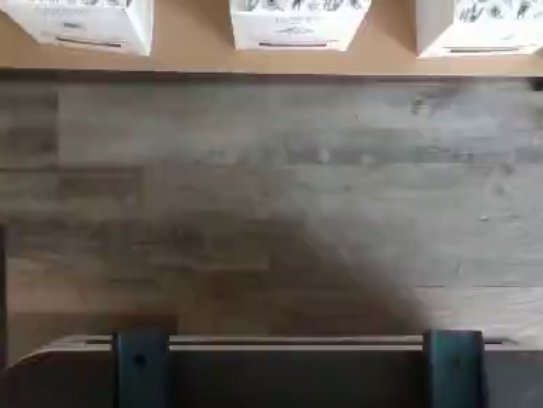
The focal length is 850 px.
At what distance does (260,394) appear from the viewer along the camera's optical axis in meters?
0.654

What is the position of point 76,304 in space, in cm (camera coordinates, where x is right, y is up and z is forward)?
(-22.9, -11.8, 99.3)

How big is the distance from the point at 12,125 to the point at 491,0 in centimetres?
55.7

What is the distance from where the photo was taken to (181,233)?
3.269 feet

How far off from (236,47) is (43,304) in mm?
373

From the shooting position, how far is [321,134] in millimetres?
1002

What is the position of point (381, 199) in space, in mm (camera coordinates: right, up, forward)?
(128, 5, 1000)

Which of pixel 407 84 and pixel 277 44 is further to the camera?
pixel 407 84

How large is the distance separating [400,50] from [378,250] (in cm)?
22.9

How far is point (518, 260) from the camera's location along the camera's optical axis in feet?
3.280

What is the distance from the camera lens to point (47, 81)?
39.43 inches

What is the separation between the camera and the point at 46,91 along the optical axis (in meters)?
1.001

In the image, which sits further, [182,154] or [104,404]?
[182,154]

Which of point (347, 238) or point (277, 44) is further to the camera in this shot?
point (347, 238)

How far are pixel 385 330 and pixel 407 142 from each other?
21.9 centimetres

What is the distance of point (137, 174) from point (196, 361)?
391mm

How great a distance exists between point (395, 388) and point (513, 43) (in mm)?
391

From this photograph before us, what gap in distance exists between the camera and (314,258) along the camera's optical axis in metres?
0.997

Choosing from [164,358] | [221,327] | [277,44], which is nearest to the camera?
[164,358]

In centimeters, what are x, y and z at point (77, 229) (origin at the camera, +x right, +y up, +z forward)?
(-22.8, -3.0, 99.6)

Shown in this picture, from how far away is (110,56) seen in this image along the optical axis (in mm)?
929

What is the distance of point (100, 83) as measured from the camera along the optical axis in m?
1.002

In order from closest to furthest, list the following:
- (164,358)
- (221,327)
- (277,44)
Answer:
(164,358) → (277,44) → (221,327)
